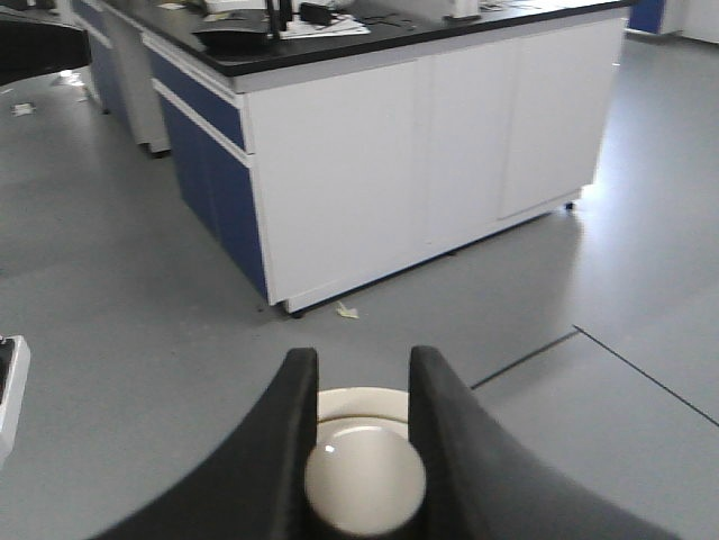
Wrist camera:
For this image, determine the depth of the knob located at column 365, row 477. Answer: The camera is 0.088m from the knob located at column 365, row 477.
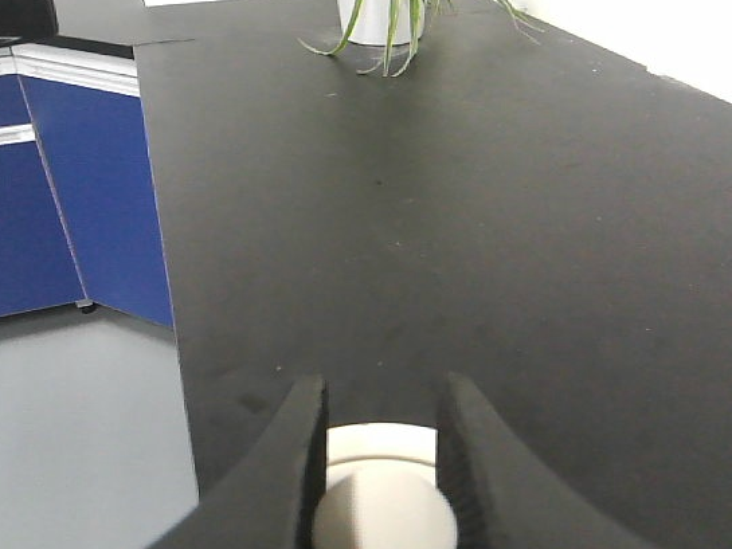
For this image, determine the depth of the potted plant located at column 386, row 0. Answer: The camera is 1.052m from the potted plant located at column 386, row 0.
